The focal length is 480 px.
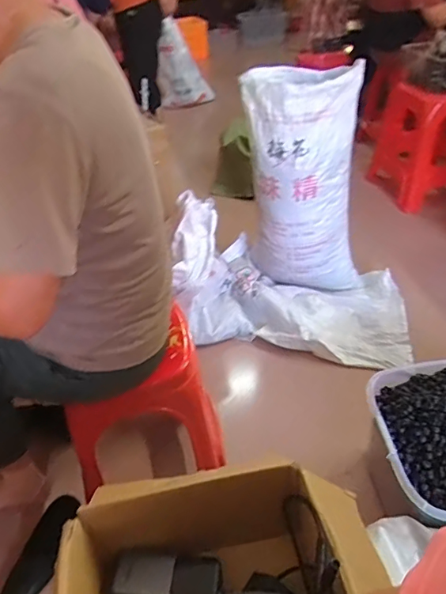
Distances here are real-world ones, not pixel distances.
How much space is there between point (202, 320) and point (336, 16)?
1.825m

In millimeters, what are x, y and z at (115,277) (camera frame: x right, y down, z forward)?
(-151, -28, 671)

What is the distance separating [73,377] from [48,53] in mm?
475

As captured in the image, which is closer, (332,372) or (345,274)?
(332,372)

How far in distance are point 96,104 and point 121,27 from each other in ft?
6.776

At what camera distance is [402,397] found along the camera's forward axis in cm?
104.9

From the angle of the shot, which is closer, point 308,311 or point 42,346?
point 42,346

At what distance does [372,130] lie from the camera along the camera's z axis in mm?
2291

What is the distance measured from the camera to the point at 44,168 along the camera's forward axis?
51.2cm

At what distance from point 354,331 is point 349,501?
1006 millimetres

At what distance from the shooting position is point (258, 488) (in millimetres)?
580

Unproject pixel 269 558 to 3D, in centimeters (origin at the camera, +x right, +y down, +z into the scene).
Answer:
(6.1, 34.6, 63.4)

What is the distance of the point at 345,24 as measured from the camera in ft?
8.255

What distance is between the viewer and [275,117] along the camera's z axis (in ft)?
4.333

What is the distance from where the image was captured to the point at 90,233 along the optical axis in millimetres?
604

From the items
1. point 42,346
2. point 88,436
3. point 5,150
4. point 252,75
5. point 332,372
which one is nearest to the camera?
point 5,150

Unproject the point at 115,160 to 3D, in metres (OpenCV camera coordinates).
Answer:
(-0.132, -0.168, 0.590)

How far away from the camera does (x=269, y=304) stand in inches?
61.55

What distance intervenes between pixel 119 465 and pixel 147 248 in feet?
2.147

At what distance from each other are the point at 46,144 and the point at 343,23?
245.5 centimetres

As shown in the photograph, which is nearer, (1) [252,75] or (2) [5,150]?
(2) [5,150]

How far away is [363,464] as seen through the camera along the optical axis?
1.200m

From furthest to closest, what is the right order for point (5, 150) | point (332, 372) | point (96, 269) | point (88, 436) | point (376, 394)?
point (332, 372)
point (376, 394)
point (88, 436)
point (96, 269)
point (5, 150)
